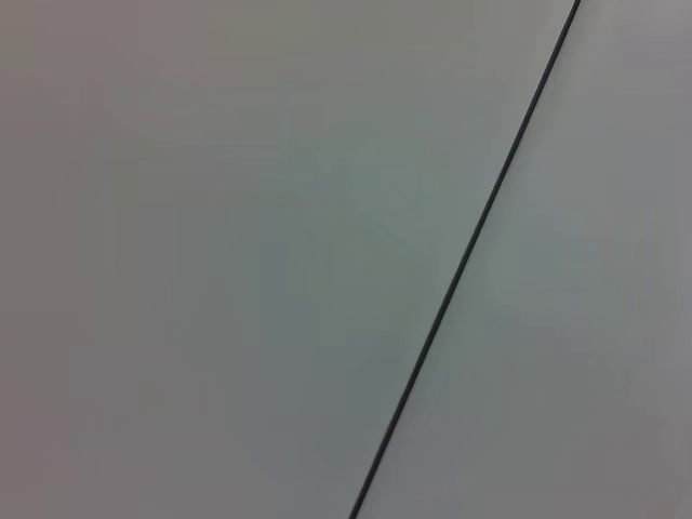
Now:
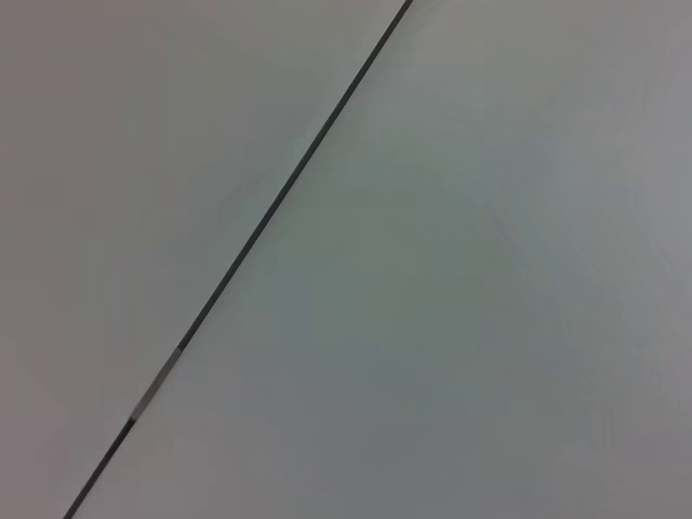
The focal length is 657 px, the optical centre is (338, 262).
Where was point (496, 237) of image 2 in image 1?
[654, 393]
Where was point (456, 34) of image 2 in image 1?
[562, 193]
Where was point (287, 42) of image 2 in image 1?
[397, 235]
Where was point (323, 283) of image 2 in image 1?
[476, 470]
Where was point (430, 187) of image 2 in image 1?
[569, 350]
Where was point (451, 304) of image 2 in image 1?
[621, 475]
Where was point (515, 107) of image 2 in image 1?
[640, 254]
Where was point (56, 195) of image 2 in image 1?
[206, 421]
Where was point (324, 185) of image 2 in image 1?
[458, 365]
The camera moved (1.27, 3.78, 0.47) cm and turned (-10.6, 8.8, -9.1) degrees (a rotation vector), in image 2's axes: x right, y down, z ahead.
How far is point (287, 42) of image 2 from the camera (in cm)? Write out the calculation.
Same point in image 1: (397, 235)
Lens distortion: small
Corrected for the turn = (397, 235) rotated by (10.6, -8.8, 9.1) degrees = (310, 113)
Parallax in y = 113 - 42 = 71 px
Pixels from centre = 113 - 262 = -149 px
Depth = (focal length × move down - pixels from centre × move ahead) / parallax = (657 × 3.78 - (-149) × 0.47) / 71 = (2483.46 - (-70.03)) / 71 = 2553.49 / 71 = 36.0 cm
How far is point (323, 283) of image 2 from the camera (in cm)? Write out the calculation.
Same point in image 1: (476, 470)
Lens distortion: small
Corrected for the turn = (476, 470) rotated by (10.6, -8.8, 9.1) degrees = (347, 350)
Parallax in y = 350 - 283 = 67 px
Pixels from centre = 350 - 262 = 88 px
Depth = (focal length × move down - pixels from centre × move ahead) / parallax = (657 × 3.78 - 88 × 0.47) / 67 = (2483.46 - 41.36) / 67 = 2442.1 / 67 = 36.4 cm
